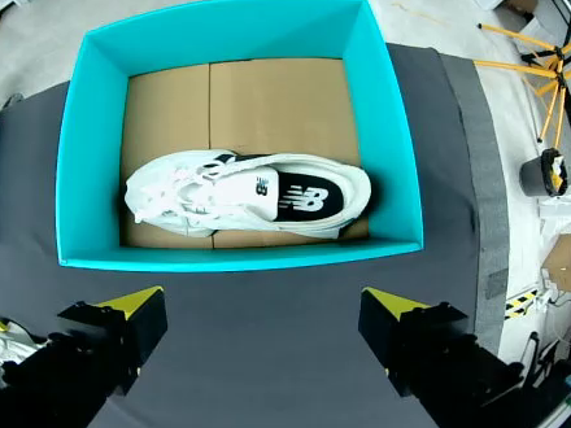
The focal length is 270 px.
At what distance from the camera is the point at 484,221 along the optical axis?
384 mm

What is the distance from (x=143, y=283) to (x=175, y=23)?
0.361 metres

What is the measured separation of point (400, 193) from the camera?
0.264 m

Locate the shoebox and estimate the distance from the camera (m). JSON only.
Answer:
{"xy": [82, 160], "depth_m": 0.255}

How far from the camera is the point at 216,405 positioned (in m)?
0.347

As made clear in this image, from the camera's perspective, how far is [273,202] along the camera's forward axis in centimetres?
26.3

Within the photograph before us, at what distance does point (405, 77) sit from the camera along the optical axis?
0.388 meters

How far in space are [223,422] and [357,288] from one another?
0.310 metres

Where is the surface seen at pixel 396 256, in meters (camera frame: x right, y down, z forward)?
(0.162, 0.063, 0.372)

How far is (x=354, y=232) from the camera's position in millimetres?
363

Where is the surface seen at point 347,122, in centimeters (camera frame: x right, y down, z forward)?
(9.1, -13.1, 37.3)

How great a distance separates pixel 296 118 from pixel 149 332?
0.341m

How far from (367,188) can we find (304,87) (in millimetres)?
206

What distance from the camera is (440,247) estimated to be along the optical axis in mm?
377

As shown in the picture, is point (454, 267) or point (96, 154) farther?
point (454, 267)

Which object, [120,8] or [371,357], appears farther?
[120,8]

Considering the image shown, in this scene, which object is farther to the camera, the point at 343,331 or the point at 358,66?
the point at 343,331

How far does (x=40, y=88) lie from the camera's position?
3.651ft
